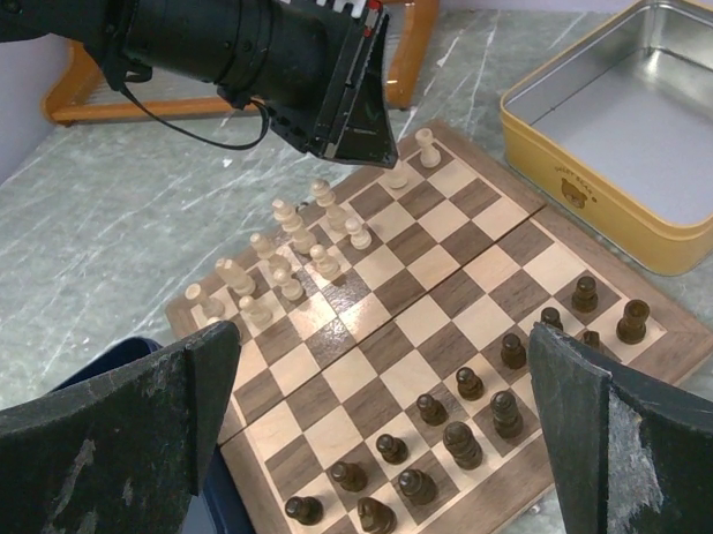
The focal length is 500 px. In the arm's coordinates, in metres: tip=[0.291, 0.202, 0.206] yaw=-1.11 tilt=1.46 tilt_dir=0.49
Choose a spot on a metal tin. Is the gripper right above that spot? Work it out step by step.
Metal tin: pixel (642, 120)
Going straight down, the gripper lands at: (465, 464)
Error right in the picture: about 0.163 m
Error up in the picture: about 0.273 m
Picture right, in the arm's axes = (cos(yaw), sin(yaw)) = (cos(-1.11), sin(-1.11)) = (0.445, -0.896)
Picture up, in the arm's axes = (-sin(yaw), cos(yaw)) = (0.896, 0.445)
Move = error right * picture right + error up * picture up = 0.163 * (0.445, -0.896) + 0.273 * (0.896, 0.445) = (0.317, -0.025) m
Goal = tip + move = (0.291, 0.202) + (0.317, -0.025) = (0.608, 0.177) m
Length of the move = sqrt(0.317^2 + (-0.025)^2) = 0.318 m
Lined up (within 0.02 m)? 0.318 >= 0.02, so no
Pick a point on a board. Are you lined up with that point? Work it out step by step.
Board: pixel (336, 400)
Going straight down, the gripper lands at: (465, 464)
Error right in the picture: about -0.084 m
Error up in the picture: about 0.046 m
Picture right, in the arm's axes = (cos(yaw), sin(yaw)) = (cos(-1.11), sin(-1.11)) = (0.445, -0.896)
Picture up, in the arm's axes = (-sin(yaw), cos(yaw)) = (0.896, 0.445)
Move = error right * picture right + error up * picture up = -0.084 * (0.445, -0.896) + 0.046 * (0.896, 0.445) = (0.004, 0.096) m
Goal = tip + move = (0.291, 0.202) + (0.004, 0.096) = (0.295, 0.298) m
Length of the move = sqrt(0.004^2 + 0.096^2) = 0.096 m
Lined up (within 0.02 m)? 0.096 >= 0.02, so no
